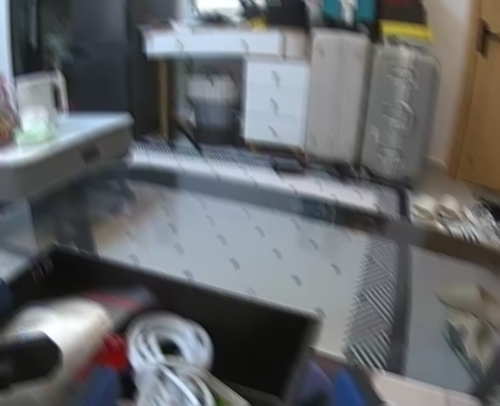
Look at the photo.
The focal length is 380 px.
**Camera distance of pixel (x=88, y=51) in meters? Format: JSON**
{"value_m": 2.21}

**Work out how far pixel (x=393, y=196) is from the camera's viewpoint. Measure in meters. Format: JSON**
{"value_m": 1.77}

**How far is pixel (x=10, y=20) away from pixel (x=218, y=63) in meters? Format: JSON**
{"value_m": 1.86}

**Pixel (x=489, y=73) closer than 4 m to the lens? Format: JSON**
{"value": true}

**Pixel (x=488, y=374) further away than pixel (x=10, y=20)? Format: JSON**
{"value": false}

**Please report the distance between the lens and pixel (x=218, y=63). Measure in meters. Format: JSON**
{"value_m": 2.25}

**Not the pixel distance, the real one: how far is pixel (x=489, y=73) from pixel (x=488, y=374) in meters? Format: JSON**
{"value_m": 2.27}

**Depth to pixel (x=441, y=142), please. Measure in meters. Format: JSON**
{"value_m": 2.15}

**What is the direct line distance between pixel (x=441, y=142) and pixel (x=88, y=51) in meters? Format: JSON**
{"value_m": 2.33}

